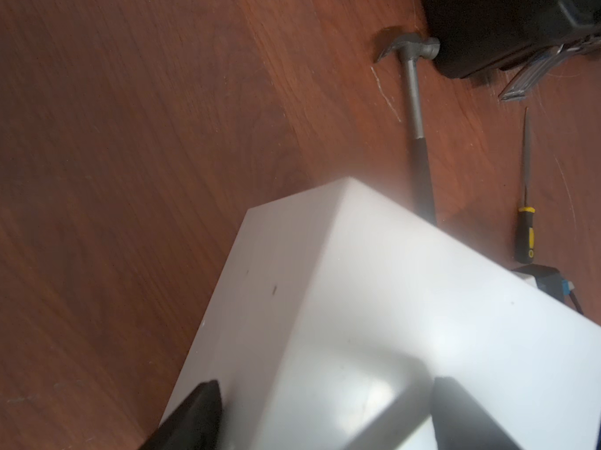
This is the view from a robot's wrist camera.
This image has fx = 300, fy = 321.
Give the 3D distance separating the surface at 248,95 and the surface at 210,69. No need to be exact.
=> about 1 in
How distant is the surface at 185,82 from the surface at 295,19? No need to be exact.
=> about 4 in
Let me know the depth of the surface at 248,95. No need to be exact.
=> about 8 in
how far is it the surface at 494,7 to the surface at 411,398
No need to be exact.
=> about 11 in
